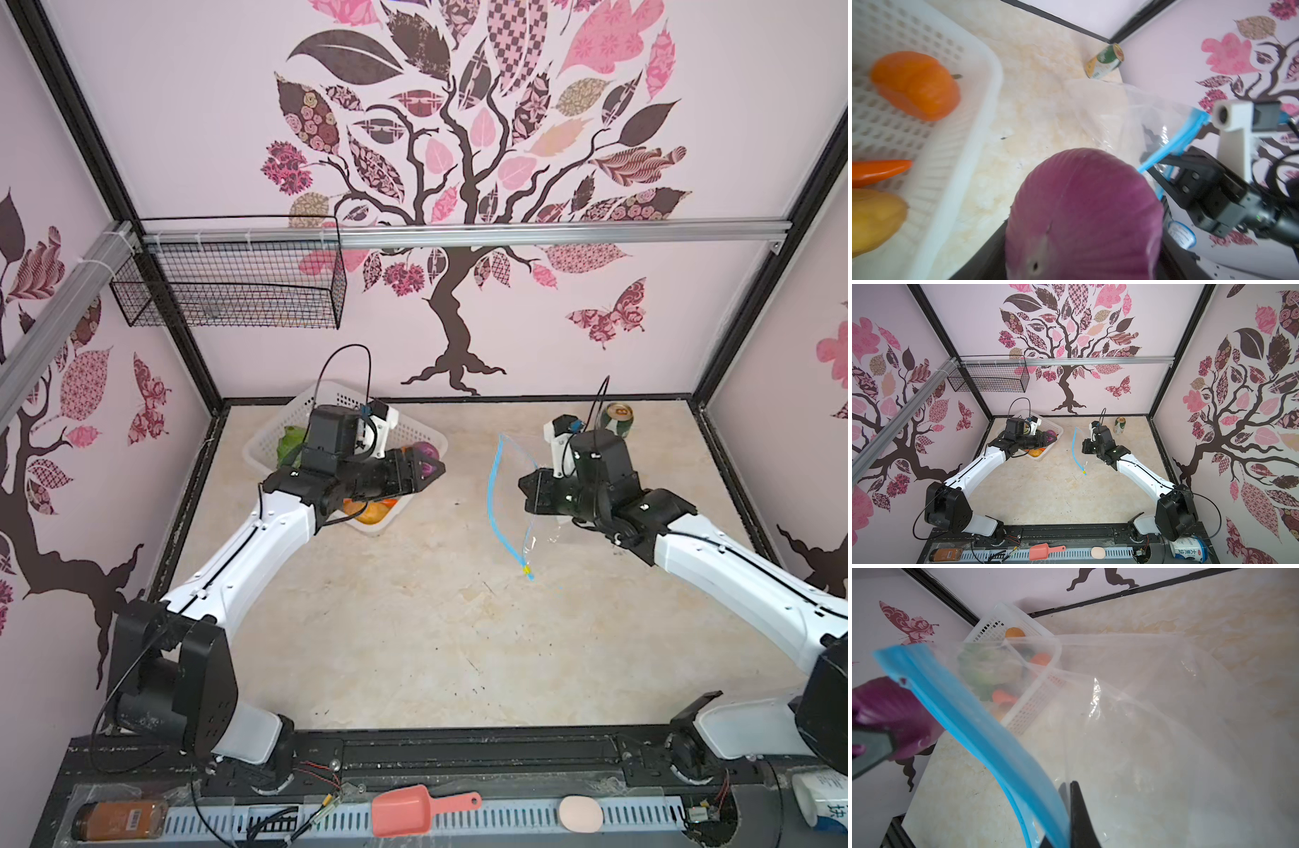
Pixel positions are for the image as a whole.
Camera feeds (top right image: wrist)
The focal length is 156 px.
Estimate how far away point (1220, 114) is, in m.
0.190
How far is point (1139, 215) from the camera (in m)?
0.061
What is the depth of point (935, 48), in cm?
19.6
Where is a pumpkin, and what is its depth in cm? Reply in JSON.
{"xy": [917, 85], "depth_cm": 16.7}
